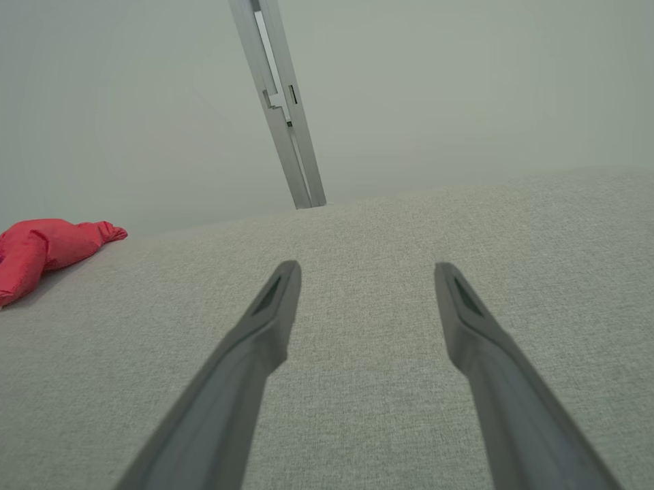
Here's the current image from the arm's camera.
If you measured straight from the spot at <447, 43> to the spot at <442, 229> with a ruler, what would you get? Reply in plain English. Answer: About 45.1 centimeters, straight-line.
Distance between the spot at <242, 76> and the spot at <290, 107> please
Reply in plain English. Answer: ~10.7 centimeters
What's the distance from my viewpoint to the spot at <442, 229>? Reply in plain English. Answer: Its depth is about 34.7 centimeters.
